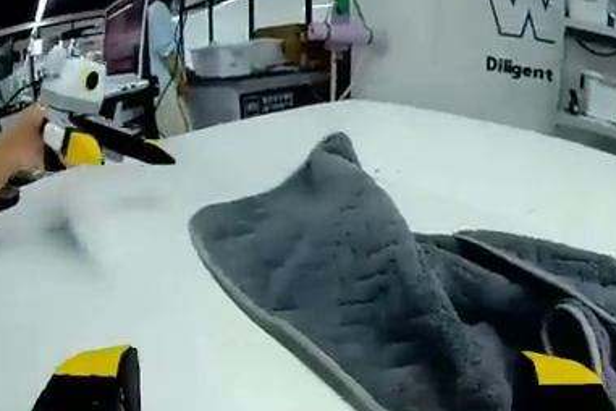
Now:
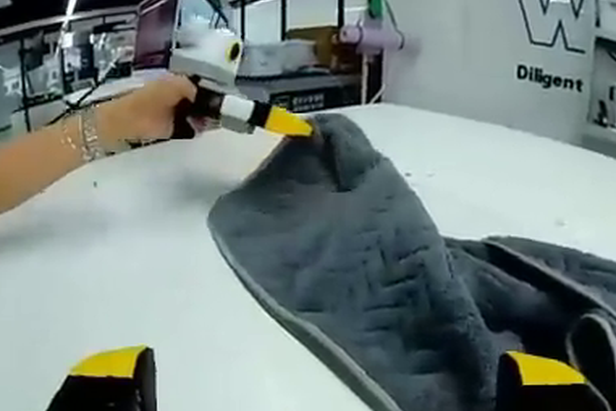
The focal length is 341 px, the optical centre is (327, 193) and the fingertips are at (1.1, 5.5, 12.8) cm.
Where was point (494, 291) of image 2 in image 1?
[467, 284]
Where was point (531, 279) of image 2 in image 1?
[503, 271]
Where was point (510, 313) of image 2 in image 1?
[482, 304]
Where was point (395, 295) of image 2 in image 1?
[367, 290]
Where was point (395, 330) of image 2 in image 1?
[368, 325]
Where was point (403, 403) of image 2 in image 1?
[379, 396]
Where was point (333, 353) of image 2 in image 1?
[308, 350]
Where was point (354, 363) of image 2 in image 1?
[330, 358]
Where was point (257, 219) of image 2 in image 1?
[234, 221]
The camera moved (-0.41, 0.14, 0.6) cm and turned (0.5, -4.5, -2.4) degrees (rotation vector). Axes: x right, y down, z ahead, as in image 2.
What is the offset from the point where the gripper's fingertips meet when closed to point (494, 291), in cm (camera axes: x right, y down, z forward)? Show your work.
Same point in image 1: (467, 284)
Lens distortion: too large to triangulate
Depth ≈ 19.9 cm
Right of the camera ≈ 11.1 cm
Down from the camera ≈ 6.5 cm
Offset = (right, down, depth) - fingertips = (11.1, 6.5, 19.9) - (1.1, 5.5, 12.8) = (10.0, 1.0, 7.1) cm
If I closed now, would that point be between the fingertips? no
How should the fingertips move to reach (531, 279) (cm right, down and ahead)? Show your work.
Same point in image 1: (503, 271)
Lens distortion: too large to triangulate
Depth ≈ 19.2 cm
Right of the camera ≈ 13.5 cm
Down from the camera ≈ 5.7 cm
Offset = (right, down, depth) - fingertips = (13.5, 5.7, 19.2) - (1.1, 5.5, 12.8) = (12.4, 0.2, 6.4) cm
If I closed now, would that point be between the fingertips? no
